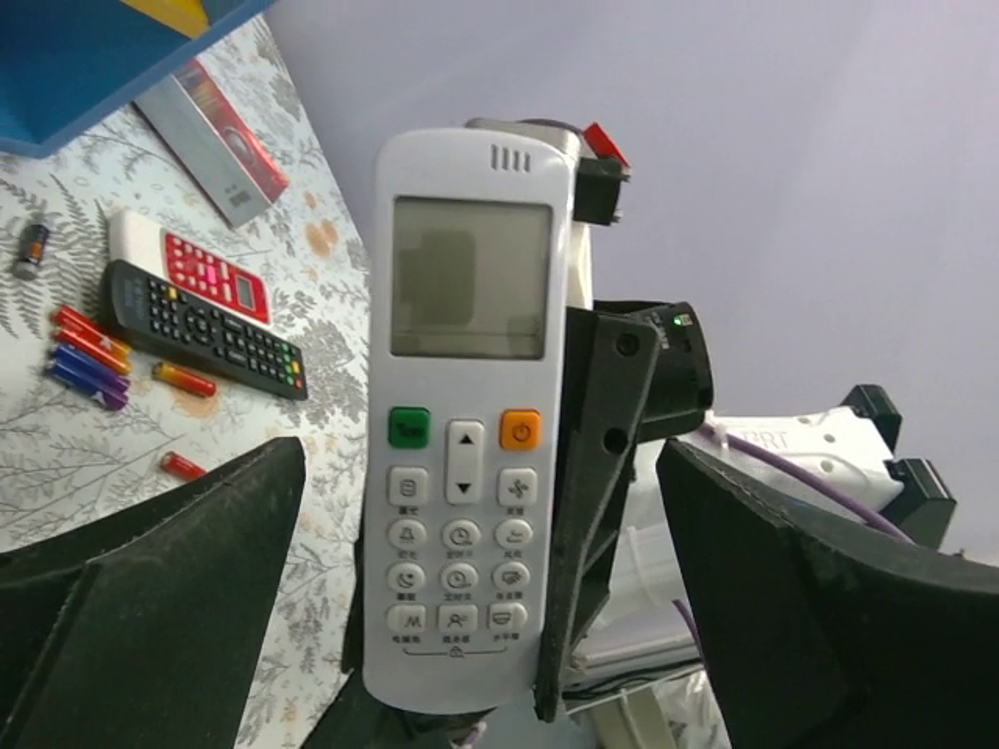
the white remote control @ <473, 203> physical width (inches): 1.9
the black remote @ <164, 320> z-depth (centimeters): 37.0
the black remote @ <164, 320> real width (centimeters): 4.5
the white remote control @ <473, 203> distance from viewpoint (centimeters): 15.1
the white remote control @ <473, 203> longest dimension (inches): 5.8
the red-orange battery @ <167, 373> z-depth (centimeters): 38.0
